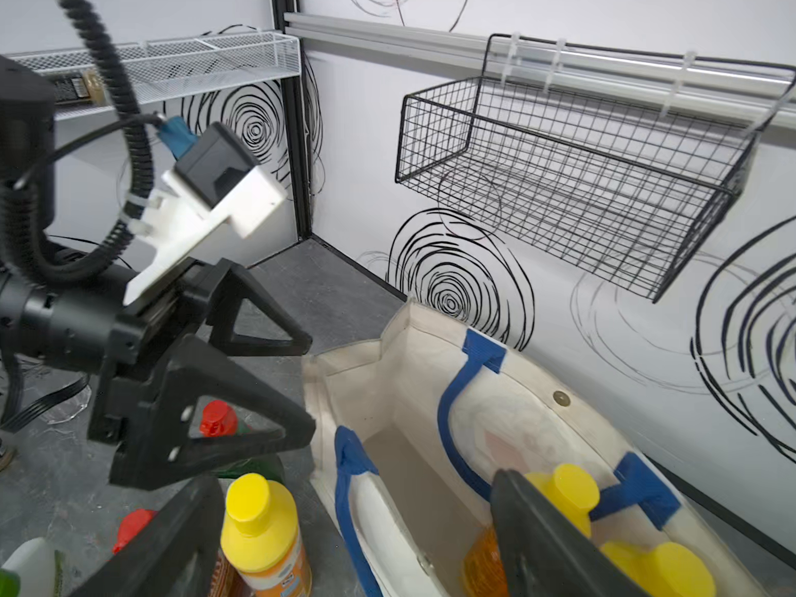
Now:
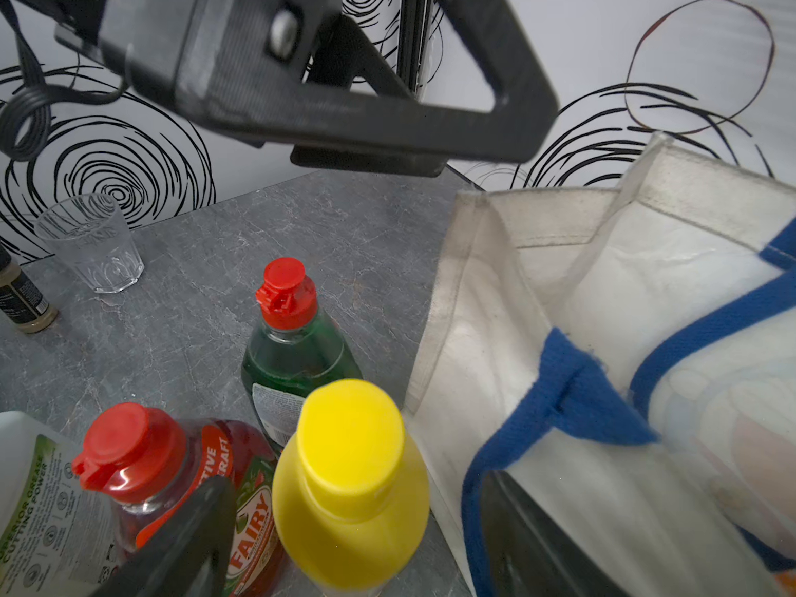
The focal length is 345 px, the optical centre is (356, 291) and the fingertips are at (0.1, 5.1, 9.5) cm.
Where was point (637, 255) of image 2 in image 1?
[419, 351]
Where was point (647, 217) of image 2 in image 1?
[417, 333]
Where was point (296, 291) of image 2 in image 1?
[222, 420]
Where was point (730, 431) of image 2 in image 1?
[485, 440]
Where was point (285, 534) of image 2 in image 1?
[229, 552]
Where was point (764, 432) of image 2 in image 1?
[495, 437]
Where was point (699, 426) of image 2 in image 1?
[474, 439]
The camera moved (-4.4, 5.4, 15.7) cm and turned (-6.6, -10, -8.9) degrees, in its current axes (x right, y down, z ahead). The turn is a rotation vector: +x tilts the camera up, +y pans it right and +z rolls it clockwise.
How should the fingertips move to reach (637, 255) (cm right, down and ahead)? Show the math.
Same point in image 1: (419, 351)
Lens distortion: small
Corrected for the turn = (419, 351) rotated by (6.6, 10, 8.9) degrees = (475, 327)
Parallax in x = 475 - 637 = -162 px
Pixels from centre = 475 - 356 = 119 px
Depth = (focal length · move right - pixels from centre · move ahead) / parallax = (345 · (-4.4) - 119 · 15.7) / (-162) = (-1518 - 1868.3) / (-162) = -3386.3 / (-162) = 20.9 cm
Right of the camera = (x - centre x) · depth / focal length = (637 - 356) · 20.9 / 345 = 17.0 cm
Down from the camera = (y - centre y) · depth / focal length = (255 - 291) · 20.9 / 345 = -2.2 cm
From the fingertips = (right, down, depth) - fingertips = (17.0, -2.2, 20.9) - (0.1, 5.1, 9.5) = (16.9, -7.3, 11.4) cm
Between the fingers? no
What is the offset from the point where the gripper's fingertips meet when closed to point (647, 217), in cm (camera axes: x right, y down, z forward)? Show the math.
Same point in image 1: (417, 333)
Lens distortion: small
Corrected for the turn = (417, 333) rotated by (6.6, 10, 8.9) degrees = (476, 308)
Parallax in x = 476 - 647 = -171 px
Pixels from centre = 476 - 356 = 120 px
Depth = (focal length · move right - pixels from centre · move ahead) / parallax = (345 · (-4.4) - 120 · 15.7) / (-171) = (-1518 - 1884) / (-171) = -3402 / (-171) = 19.9 cm
Right of the camera ≈ 16.8 cm
Down from the camera ≈ -4.0 cm
From the fingertips = (right, down, depth) - fingertips = (16.8, -4.0, 19.9) - (0.1, 5.1, 9.5) = (16.7, -9.1, 10.4) cm
Between the fingers? no
